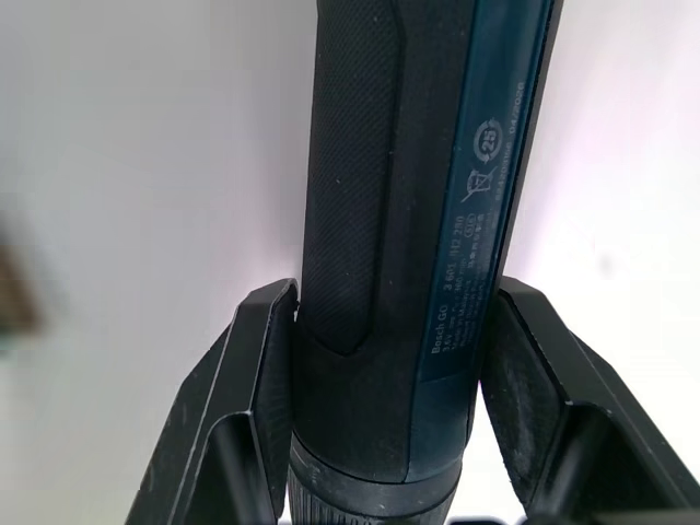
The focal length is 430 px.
The distance between the lens and pixel (618, 163) is 10 cm.
The distance between the lens and pixel (572, 380) is 6 cm.
The distance between the lens and pixel (327, 490) is 8 cm.
The distance between the lens and pixel (331, 446) is 8 cm.
The distance between the lens and pixel (267, 251) is 11 cm.
The distance between the lens and pixel (506, 189) is 7 cm.
The estimated depth of pixel (265, 489) from the camera is 7 cm.
